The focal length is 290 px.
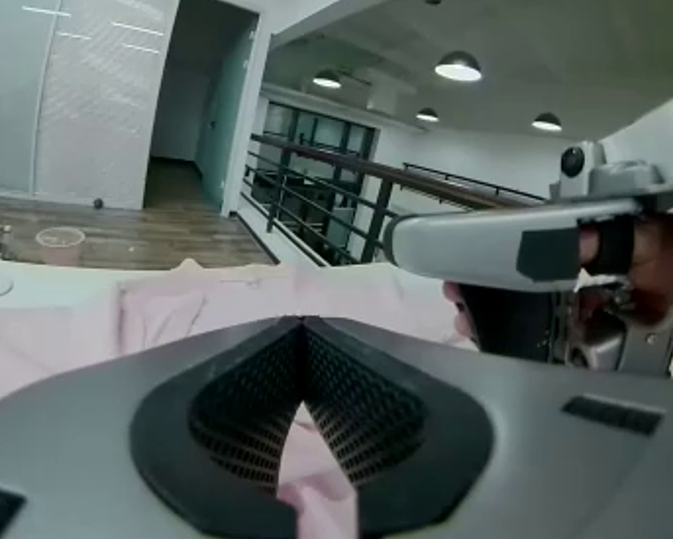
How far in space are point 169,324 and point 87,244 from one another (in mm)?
2107

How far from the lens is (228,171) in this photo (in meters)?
2.902

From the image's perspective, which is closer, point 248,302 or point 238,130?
point 248,302

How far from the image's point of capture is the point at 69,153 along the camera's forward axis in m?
1.974

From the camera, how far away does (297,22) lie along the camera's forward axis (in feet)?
6.738

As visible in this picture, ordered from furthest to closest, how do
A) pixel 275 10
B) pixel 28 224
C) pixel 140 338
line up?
1. pixel 275 10
2. pixel 28 224
3. pixel 140 338

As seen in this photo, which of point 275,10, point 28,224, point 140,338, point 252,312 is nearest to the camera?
point 140,338

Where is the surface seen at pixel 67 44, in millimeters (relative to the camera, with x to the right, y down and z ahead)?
(-2416, -1838, 1463)

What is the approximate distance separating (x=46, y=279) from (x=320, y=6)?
102.18 inches

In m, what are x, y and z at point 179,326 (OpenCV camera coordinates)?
(-0.219, 0.090, 0.399)

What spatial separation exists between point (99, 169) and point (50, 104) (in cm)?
78.7

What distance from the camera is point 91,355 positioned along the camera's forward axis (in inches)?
11.54

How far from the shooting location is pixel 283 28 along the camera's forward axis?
226.5 centimetres

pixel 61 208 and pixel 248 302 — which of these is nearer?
pixel 248 302

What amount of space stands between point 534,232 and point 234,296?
0.472 meters

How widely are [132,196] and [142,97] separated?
1.024 m

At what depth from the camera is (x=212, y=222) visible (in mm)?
2889

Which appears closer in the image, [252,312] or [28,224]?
[252,312]

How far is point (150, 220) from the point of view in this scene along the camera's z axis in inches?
97.15

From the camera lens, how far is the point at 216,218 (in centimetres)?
300.3

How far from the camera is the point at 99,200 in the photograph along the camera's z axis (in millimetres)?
2305

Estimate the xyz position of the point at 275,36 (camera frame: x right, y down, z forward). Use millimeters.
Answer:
(-618, -2454, 2432)

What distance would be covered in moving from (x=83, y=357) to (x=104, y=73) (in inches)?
117.58
